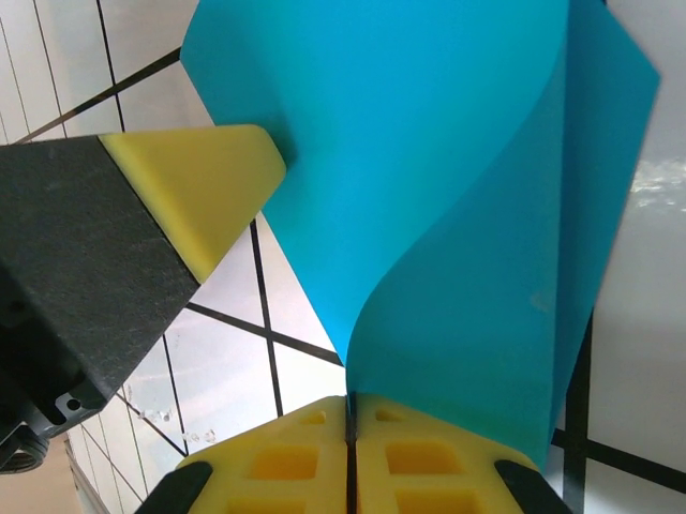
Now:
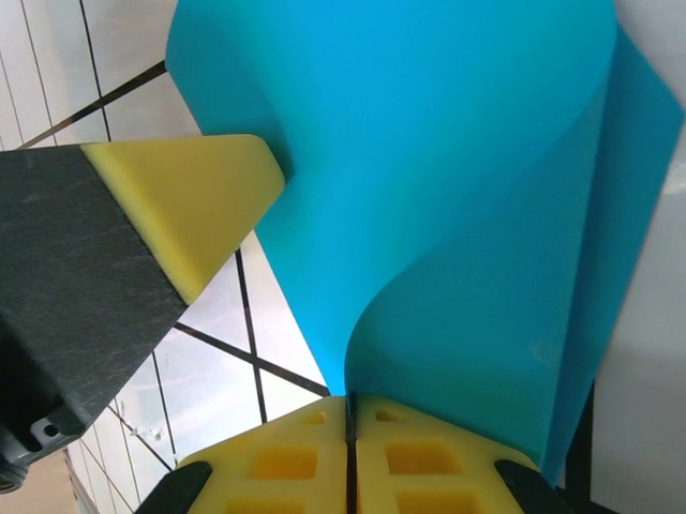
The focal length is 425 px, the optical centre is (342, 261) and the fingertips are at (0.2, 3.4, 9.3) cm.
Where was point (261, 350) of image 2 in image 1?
[274, 324]
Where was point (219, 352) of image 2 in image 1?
[232, 329]
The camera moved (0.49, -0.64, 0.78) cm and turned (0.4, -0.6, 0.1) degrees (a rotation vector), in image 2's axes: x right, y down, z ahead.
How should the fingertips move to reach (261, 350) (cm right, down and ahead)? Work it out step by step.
Match in image 1: (274, 324)
Lens distortion: small
With the camera's turn undone = (274, 324) rotated by (-0.4, 0.6, -0.1) degrees = (279, 327)
Shift in y = 327 - 350 = -23 px
Pixels from centre = 327 - 261 = 66 px
Depth = (focal length · move down - pixels from centre · move ahead) / shift = (425 · (-0.64) - 66 · 0.78) / (-23) = (-272 - 51.48) / (-23) = -323.48 / (-23) = 14.1 cm
Right of the camera = (x - centre x) · depth / focal length = (261 - 342) · 14.1 / 425 = -2.7 cm
Down from the camera = (y - centre y) · depth / focal length = (350 - 261) · 14.1 / 425 = 3.0 cm
Offset = (right, down, depth) - fingertips = (-2.7, 3.0, 14.1) - (0.2, 3.4, 9.3) = (-2.9, -0.4, 4.8) cm
If I closed now, would that point be between the fingertips? no
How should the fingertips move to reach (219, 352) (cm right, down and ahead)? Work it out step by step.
Match in image 1: (232, 329)
Lens distortion: small
With the camera's turn undone = (232, 329) rotated by (-0.4, 0.6, -0.1) degrees = (237, 332)
Shift in y = 332 - 352 = -20 px
Pixels from centre = 332 - 261 = 71 px
Depth = (focal length · move down - pixels from centre · move ahead) / shift = (425 · (-0.64) - 71 · 0.78) / (-20) = (-272 - 55.38) / (-20) = -327.38 / (-20) = 16.4 cm
Right of the camera = (x - centre x) · depth / focal length = (219 - 342) · 16.4 / 425 = -4.7 cm
Down from the camera = (y - centre y) · depth / focal length = (352 - 261) · 16.4 / 425 = 3.5 cm
Offset = (right, down, depth) - fingertips = (-4.7, 3.5, 16.4) - (0.2, 3.4, 9.3) = (-4.9, 0.1, 7.1) cm
If I closed now, would that point be between the fingertips? no
